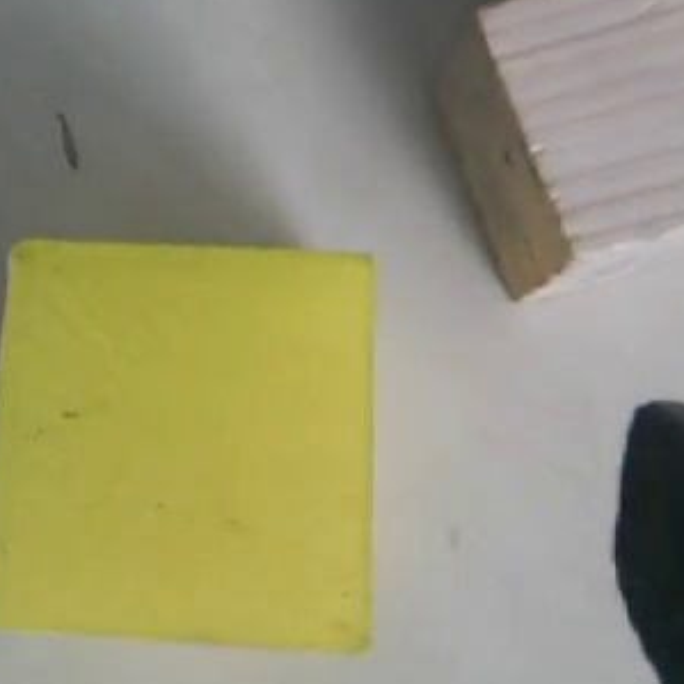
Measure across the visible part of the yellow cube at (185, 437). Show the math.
Physical size ≈ 6.0 cm
Opposite edges: (171, 640), (199, 248)
Apparent size = sqrt((199 - 171)^2 + (640 - 248)^2) = 393 px
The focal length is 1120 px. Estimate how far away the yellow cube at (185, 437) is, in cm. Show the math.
Distance from the camera = focal length * physical size / apparent size = 1120 * 6.0 / 393 = 17.1 cm
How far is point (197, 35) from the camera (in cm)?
26.1
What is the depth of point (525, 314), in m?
0.238
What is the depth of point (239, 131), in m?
0.254
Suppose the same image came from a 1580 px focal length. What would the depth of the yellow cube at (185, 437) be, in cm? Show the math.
Distance from the camera = focal length * physical size / apparent size = 1580 * 6.0 / 393 = 24.1 cm
